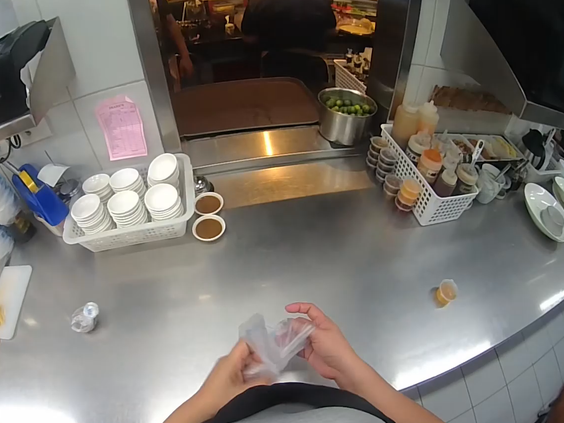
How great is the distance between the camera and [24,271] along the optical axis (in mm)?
558

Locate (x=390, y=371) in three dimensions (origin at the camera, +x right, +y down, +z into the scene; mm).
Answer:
(221, 294, 500)

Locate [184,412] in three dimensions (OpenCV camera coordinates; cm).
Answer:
(-10.9, 24.1, 29.6)

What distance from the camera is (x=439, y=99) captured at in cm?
79.4

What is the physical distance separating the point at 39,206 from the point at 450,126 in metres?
1.27

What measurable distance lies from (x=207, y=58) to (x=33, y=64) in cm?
179.7

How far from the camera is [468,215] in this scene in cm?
79.8

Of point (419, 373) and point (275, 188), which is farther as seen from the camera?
point (275, 188)

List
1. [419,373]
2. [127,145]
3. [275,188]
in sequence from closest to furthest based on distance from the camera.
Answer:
[419,373]
[127,145]
[275,188]

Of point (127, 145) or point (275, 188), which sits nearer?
point (127, 145)

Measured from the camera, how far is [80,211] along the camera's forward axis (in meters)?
0.57

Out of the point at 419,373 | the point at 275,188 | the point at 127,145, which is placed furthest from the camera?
the point at 275,188

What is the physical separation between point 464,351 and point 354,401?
344mm

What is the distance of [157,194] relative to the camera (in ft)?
2.02

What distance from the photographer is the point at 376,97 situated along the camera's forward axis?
85.7 centimetres

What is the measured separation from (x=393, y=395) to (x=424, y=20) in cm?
82.1

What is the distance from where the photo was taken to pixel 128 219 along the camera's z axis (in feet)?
1.98

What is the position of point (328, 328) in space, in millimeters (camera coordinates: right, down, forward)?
(69, 162, 406)

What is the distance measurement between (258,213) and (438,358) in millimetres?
526

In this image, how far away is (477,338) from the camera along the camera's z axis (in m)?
0.53

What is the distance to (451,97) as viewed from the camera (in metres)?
0.79

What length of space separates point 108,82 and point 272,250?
51.8 cm
